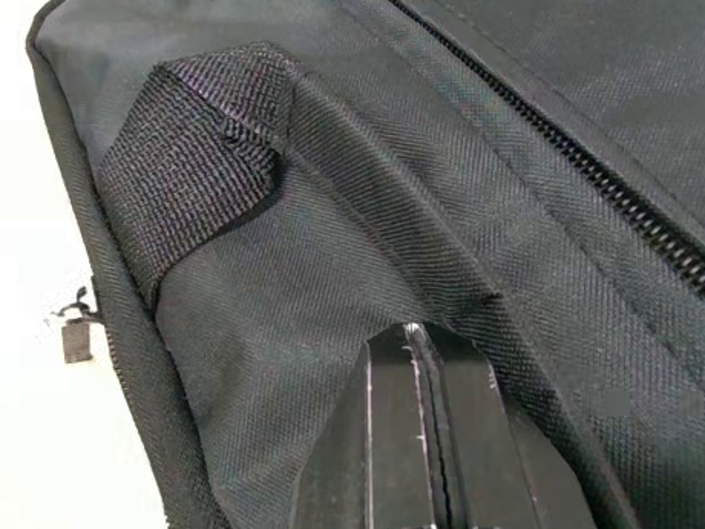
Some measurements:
How far do you reckon point <222, 515> is from the strap handle at <200, 147>? Spell it out.
Answer: seventy-two millimetres
How far do you reckon point <334, 201> is from point <166, 468>? Spell it out.
Answer: fifty-seven millimetres
How far do you reckon point <348, 233> is from point <532, 229>? Spell it out.
Answer: thirty-four millimetres
How far do you reckon point <604, 105> is from point <685, 489>? Spell it out.
Answer: sixty-five millimetres
Report the depth value at the strap handle at <200, 147>. Spell it out.
Answer: one hundred twenty-five millimetres
Less than 200 millimetres from the camera: is that where point <532, 229> is? Return a boolean.
Answer: true
Of the two, point <685, 489> and point <334, 201>, which one is farther back?
Answer: point <334, 201>
